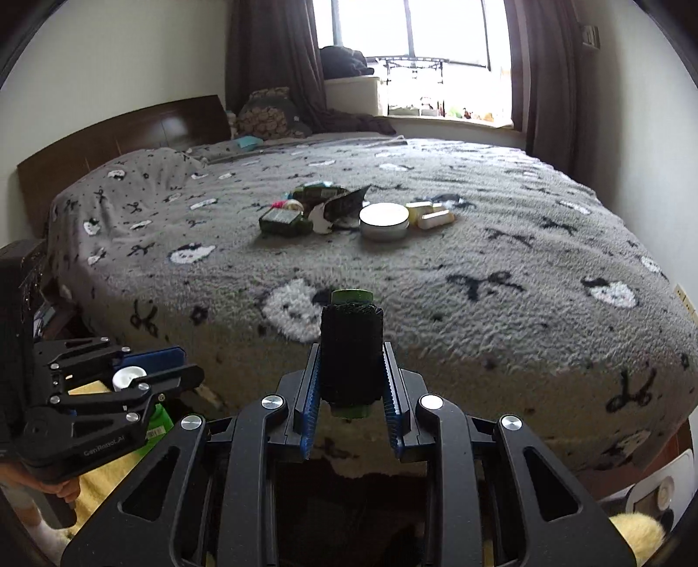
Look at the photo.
Query: I need to know which of point column 507, row 241 and the white label @ column 281, row 220 is farther from the camera.
Result: The white label @ column 281, row 220.
Query: If I'm looking through this camera, how far away is the torn dark wrapper @ column 344, row 203, in cm?
Result: Approximately 41.1 centimetres.
Query: How far is the white label @ column 281, row 220 from the round silver tin @ column 384, row 222, in cm?
Result: Approximately 14.8 centimetres.
Query: Which has the larger depth value, point column 162, row 483 or the round silver tin @ column 384, row 222?
Result: The round silver tin @ column 384, row 222.
